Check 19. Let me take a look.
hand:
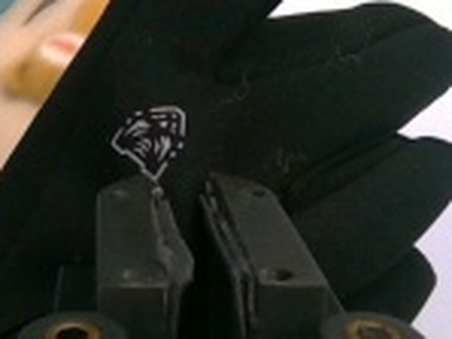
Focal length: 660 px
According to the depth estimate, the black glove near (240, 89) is 123 millimetres from the camera.
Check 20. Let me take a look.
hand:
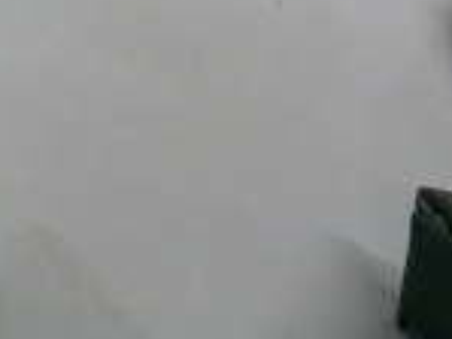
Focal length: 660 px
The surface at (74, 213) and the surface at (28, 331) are 22 millimetres apart.
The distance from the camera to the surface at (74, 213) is 114 millimetres.
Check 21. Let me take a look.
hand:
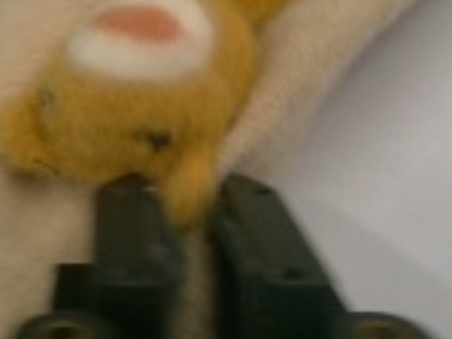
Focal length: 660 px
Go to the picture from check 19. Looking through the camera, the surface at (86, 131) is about 105 millimetres away.
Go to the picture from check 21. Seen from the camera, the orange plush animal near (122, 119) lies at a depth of 86 millimetres.
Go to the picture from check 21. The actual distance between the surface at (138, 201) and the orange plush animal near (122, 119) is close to 11 millimetres.
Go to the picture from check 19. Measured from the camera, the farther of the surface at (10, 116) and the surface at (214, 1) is the surface at (10, 116).
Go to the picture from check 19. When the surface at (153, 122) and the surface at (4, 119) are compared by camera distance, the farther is the surface at (4, 119).
